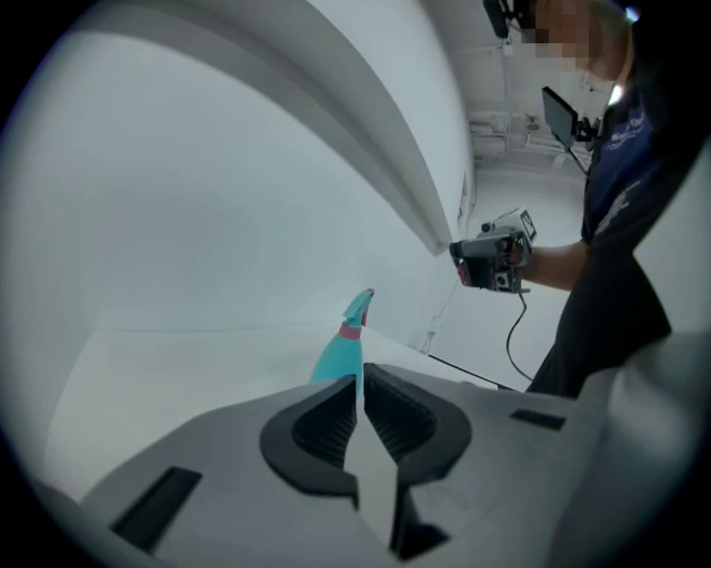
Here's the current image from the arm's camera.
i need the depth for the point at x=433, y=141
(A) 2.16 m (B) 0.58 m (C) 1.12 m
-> B
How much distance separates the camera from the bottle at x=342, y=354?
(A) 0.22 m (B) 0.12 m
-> A
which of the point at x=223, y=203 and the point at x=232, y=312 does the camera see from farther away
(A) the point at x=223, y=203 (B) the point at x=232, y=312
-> B
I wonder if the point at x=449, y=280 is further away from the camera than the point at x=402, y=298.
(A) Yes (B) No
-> A
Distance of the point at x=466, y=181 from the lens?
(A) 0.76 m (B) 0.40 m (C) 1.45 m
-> C
